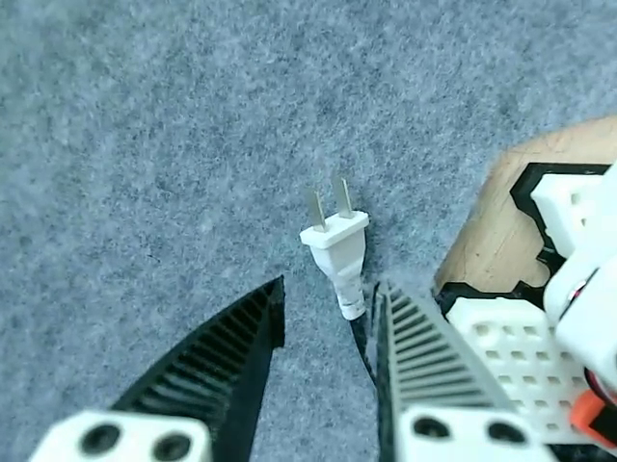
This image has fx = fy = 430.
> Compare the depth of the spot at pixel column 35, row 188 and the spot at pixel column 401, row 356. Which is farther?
The spot at pixel column 35, row 188.
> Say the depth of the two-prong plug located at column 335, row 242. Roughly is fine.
14 cm.
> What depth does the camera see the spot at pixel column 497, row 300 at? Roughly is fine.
16 cm.
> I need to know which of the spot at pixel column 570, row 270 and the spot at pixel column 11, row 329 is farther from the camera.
The spot at pixel column 11, row 329.
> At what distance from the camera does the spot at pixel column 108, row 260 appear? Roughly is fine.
16 cm.
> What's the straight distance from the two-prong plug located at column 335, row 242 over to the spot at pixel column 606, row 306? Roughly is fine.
8 cm.
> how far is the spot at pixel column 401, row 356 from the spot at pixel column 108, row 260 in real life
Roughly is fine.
12 cm.
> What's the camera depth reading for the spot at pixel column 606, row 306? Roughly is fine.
12 cm.
